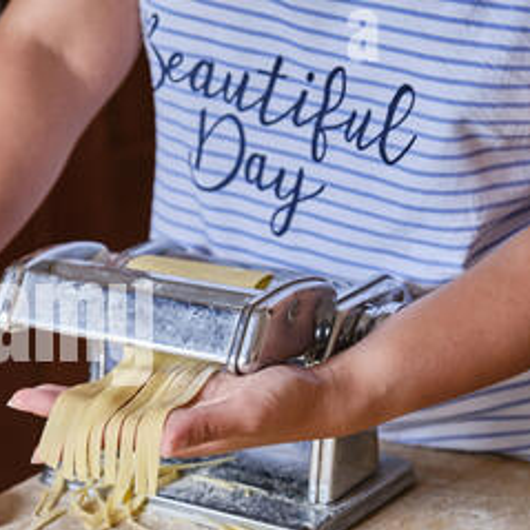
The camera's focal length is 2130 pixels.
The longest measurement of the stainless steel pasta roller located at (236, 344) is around 22.9 cm.
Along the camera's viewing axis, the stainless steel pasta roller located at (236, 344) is 108.2 cm out.
